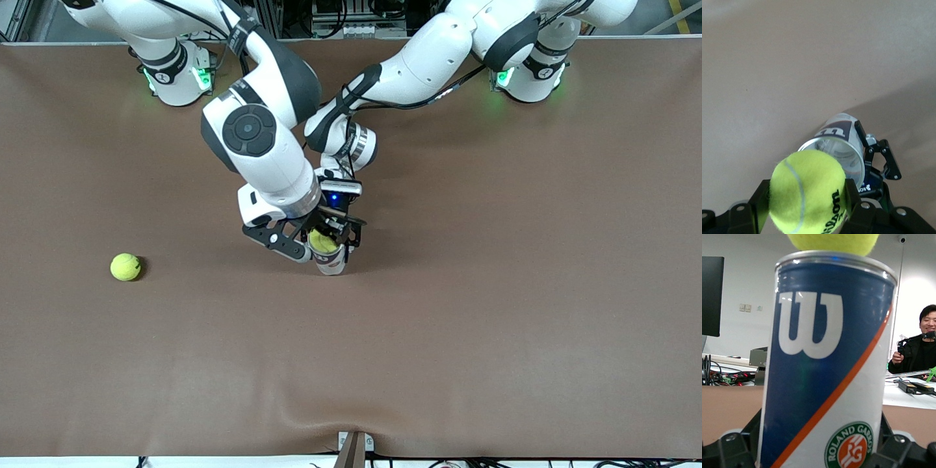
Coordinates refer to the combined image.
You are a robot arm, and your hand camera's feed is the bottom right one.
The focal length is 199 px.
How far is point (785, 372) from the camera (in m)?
0.097
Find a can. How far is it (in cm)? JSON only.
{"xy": [827, 366], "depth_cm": 9.2}
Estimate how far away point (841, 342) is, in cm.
9.2
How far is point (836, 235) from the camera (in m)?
0.109
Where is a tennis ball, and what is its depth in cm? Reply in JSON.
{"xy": [832, 235], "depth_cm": 10.9}
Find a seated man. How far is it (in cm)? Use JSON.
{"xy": [930, 348], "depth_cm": 142.0}
